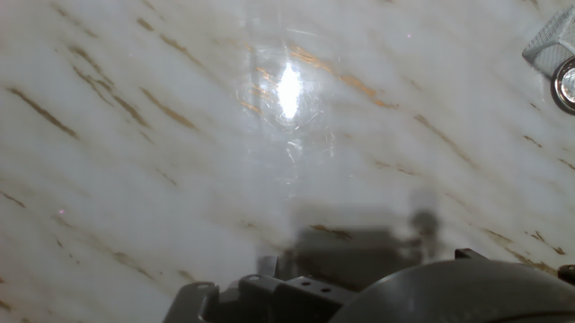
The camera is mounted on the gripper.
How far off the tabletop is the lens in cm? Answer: 42.7cm
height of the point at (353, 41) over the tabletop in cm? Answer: 0.0cm
